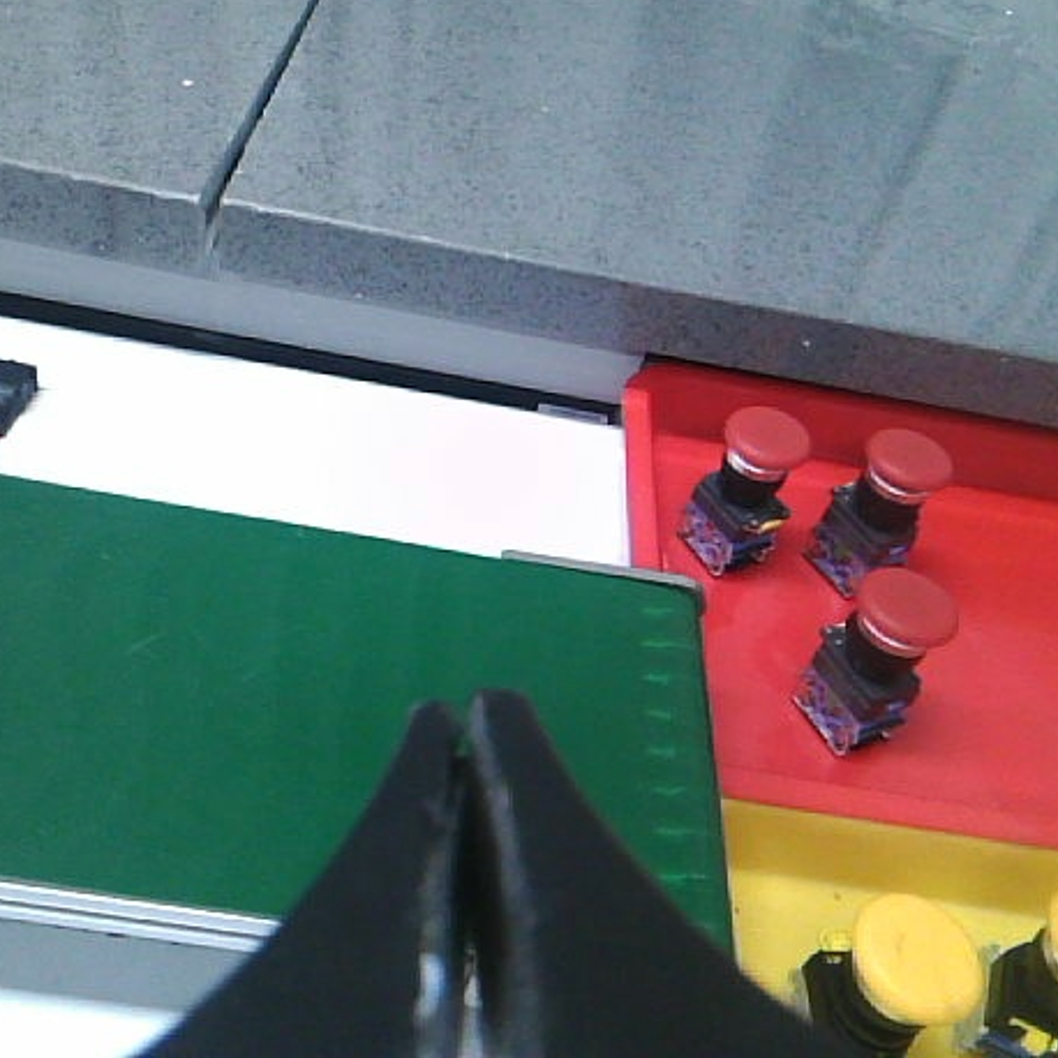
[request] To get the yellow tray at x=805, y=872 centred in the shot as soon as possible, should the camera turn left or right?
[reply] Right.
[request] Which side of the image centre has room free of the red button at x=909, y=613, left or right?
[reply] Left.
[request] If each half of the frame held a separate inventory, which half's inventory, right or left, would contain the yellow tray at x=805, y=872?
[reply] Right.
